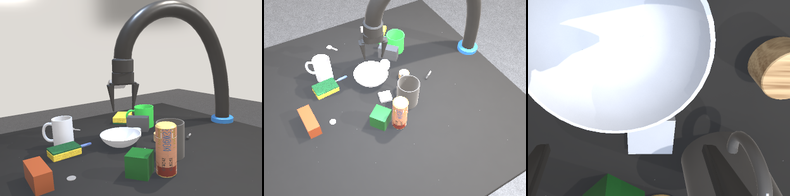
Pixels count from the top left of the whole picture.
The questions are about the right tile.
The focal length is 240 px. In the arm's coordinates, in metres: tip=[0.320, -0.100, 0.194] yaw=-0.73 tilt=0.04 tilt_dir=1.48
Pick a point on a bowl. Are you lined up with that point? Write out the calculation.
Bowl: pixel (609, 35)
Where the gripper would land: (630, 40)
Error right in the picture ≈ -0.017 m
Error up in the picture ≈ 0.005 m
Picture right, in the arm's axes = (cos(yaw), sin(yaw)) = (cos(-0.73), sin(-0.73)) = (0.745, -0.667)
Picture up, in the arm's axes = (-sin(yaw), cos(yaw)) = (0.667, 0.745)
Move = error right × picture right + error up × picture up = -0.017 × (0.745, -0.667) + 0.005 × (0.667, 0.745) = (-0.009, 0.015) m
Goal = tip + move = (0.320, -0.100) + (-0.009, 0.015) = (0.311, -0.085) m
Distance to move = √((-0.009)² + 0.015²) = 0.017 m
Lined up (within 0.02 m)? 0.017 < 0.02, so yes
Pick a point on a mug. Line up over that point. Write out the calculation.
Mug: pixel (741, 164)
Where the gripper would land: (630, 40)
Error right in the picture ≈ 0.103 m
Error up in the picture ≈ -0.101 m
Picture right, in the arm's axes = (cos(yaw), sin(yaw)) = (cos(-0.73), sin(-0.73)) = (0.745, -0.667)
Picture up, in the arm's axes = (-sin(yaw), cos(yaw)) = (0.667, 0.745)
Move = error right × picture right + error up × picture up = 0.103 × (0.745, -0.667) + (-0.101) × (0.667, 0.745) = (0.009, -0.144) m
Goal = tip + move = (0.320, -0.100) + (0.009, -0.144) = (0.329, -0.244) m
Distance to move = √(0.009² + (-0.144)²) = 0.144 m
Already lined up (within 0.02 m)? 0.144 ≥ 0.02, so no
